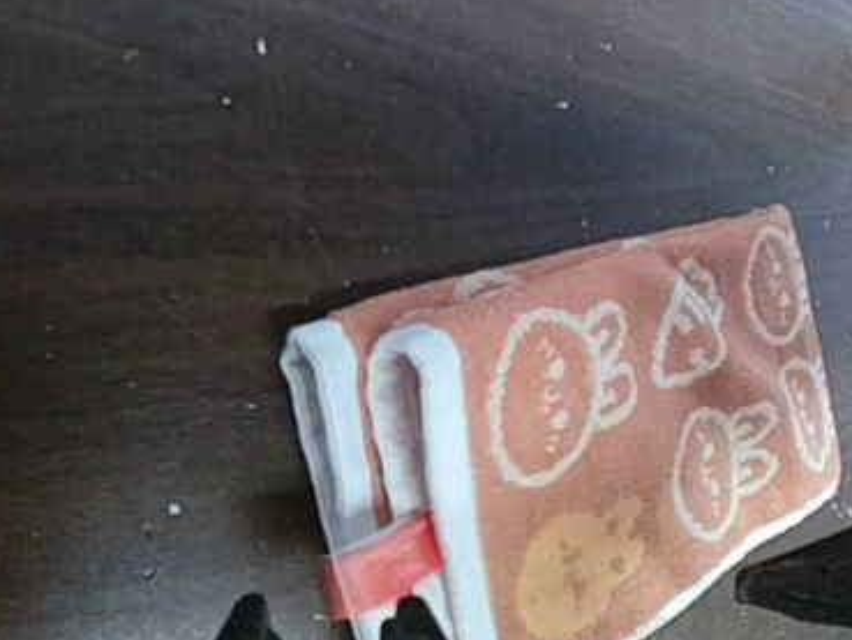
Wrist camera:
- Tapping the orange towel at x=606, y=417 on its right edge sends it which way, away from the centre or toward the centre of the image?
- Toward the centre
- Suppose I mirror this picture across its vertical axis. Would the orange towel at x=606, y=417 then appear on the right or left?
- Left
